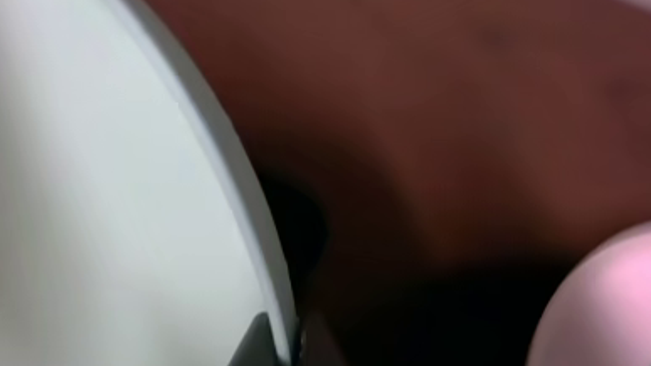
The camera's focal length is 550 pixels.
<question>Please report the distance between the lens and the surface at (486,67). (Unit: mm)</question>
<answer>375 millimeters.</answer>
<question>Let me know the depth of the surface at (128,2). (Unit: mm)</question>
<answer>Roughly 95 millimeters from the viewpoint.</answer>
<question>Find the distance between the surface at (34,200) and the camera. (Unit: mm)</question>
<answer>About 121 millimeters from the camera.</answer>
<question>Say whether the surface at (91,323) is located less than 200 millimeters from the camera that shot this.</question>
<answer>yes</answer>
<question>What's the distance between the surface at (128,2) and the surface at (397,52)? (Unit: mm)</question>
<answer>Best guess: 297 millimeters.</answer>
